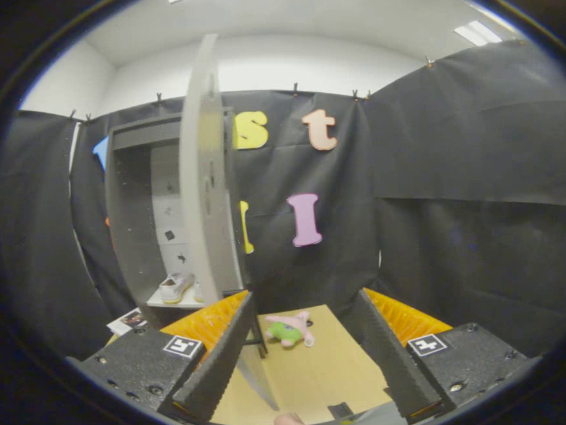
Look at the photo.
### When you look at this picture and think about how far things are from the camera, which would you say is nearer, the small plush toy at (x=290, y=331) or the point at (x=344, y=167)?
The small plush toy at (x=290, y=331), I think.

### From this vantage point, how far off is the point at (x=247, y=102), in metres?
Maybe 1.074 m.

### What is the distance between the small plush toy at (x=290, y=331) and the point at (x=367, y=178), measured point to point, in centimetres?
102.1 cm or so.

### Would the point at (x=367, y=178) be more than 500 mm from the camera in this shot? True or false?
true

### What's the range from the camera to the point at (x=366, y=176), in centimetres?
118.1 cm or so.

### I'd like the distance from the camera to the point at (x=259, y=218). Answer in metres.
The camera is 1.109 m from the point at (x=259, y=218).

